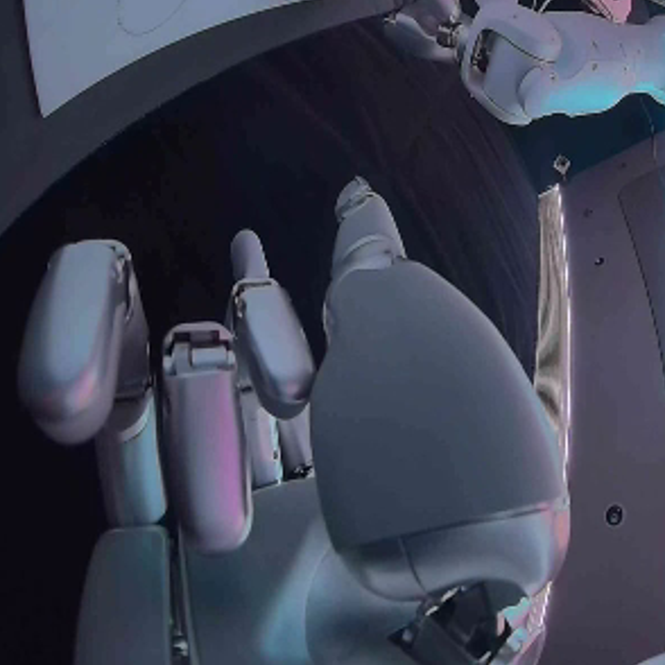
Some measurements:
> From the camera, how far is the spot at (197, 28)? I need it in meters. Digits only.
0.20
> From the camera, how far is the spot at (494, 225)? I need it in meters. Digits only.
1.48
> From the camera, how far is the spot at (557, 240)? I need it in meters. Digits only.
2.12
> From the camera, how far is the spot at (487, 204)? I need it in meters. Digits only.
1.47
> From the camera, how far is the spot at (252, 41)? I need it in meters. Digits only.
0.30
